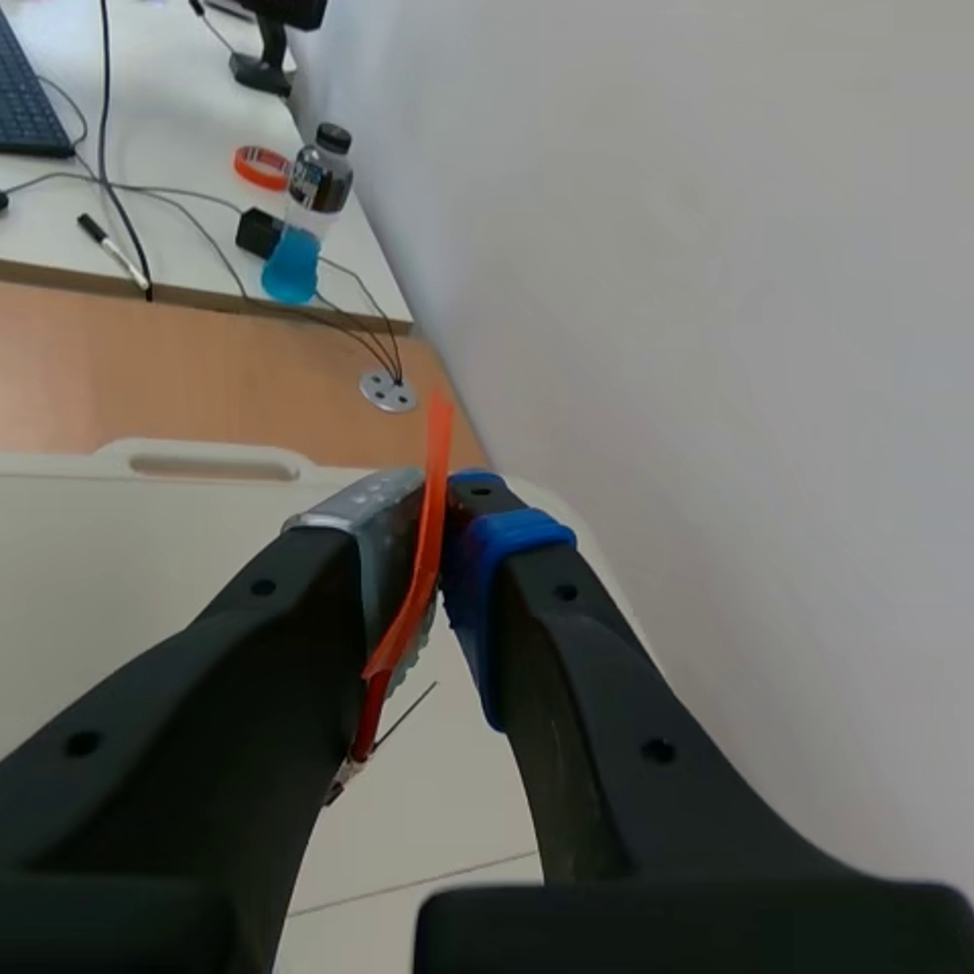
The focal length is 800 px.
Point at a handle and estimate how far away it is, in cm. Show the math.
Position in the image: (149, 457)
Edge pixels: (96, 454), (314, 467)
Size in the image = √((314 - 96)² + (467 - 454)²) = 218 px
True size ≈ 13.2 cm
Depth = focal length × true size / size in the image = 800 × 13.2 / 218 = 48.4 cm
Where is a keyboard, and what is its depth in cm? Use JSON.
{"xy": [1, 100], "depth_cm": 99.7}
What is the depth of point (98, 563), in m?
0.42
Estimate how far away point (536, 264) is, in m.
0.90
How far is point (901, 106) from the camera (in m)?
0.55
